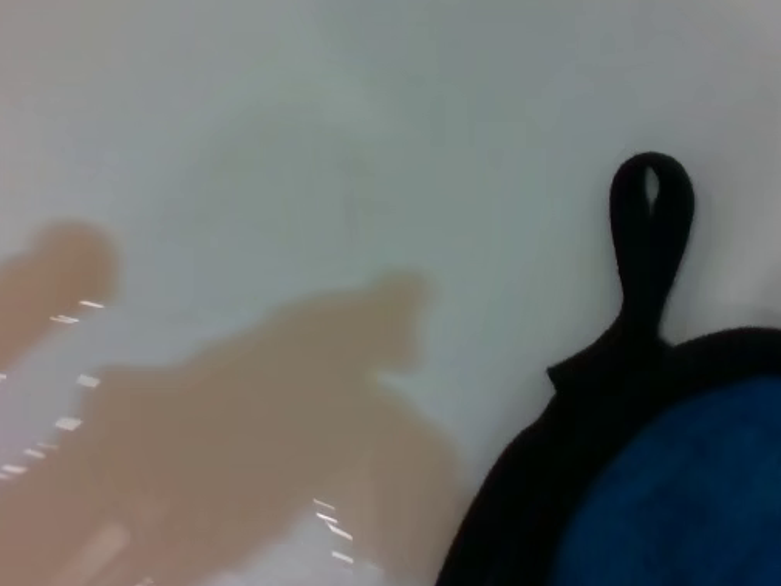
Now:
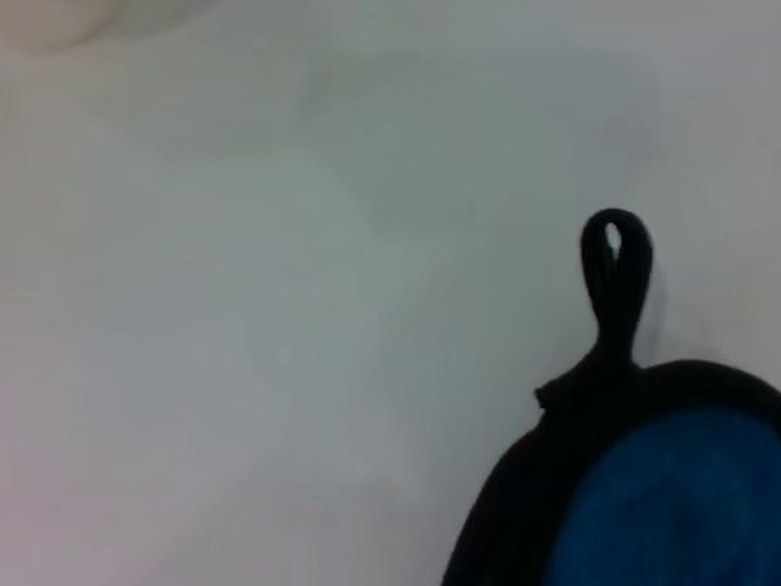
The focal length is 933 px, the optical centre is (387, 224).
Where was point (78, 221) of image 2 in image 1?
out of view
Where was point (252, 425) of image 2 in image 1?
[203, 131]
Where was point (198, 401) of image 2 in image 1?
[141, 115]
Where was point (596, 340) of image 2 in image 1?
moved
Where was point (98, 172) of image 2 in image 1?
out of view
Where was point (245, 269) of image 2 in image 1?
out of view
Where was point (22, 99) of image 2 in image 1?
out of view
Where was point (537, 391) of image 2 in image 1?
moved
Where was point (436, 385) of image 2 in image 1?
[392, 57]
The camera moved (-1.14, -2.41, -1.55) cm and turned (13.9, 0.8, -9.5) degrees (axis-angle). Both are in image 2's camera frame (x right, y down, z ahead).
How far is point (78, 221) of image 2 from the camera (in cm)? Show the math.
Same point in image 1: out of view, so can't triangulate
Estimated depth: about 24.2 cm
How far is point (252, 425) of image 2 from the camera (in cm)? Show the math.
Same point in image 1: (203, 131)
Lens distortion: small
With the camera's turn undone = (203, 131) rotated by (-13.9, -0.8, 9.5) degrees = (188, 327)
Disparity in y = 327 - 425 = -98 px
Pixels from centre = 327 - 224 = 103 px
Depth = (focal length * move down - pixels from centre * move ahead) / disparity = (933 * (-2.41) - 103 * (-1.55)) / (-98) = (-2248.53 - (-159.65)) / (-98) = -2088.88 / (-98) = 21.3 cm
